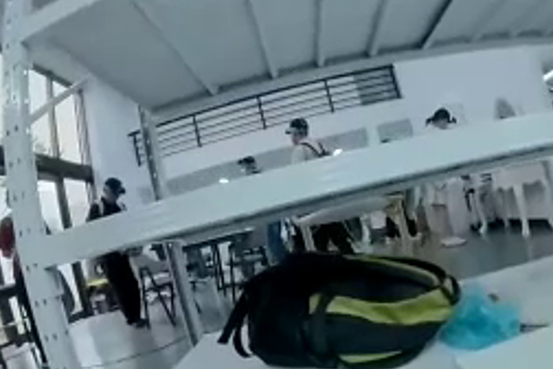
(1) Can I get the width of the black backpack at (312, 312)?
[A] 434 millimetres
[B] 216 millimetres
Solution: B
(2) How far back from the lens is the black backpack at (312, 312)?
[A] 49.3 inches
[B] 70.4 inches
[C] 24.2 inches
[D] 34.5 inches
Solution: C
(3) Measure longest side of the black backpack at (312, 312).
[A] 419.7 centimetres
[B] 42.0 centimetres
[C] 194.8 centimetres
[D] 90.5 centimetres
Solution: B
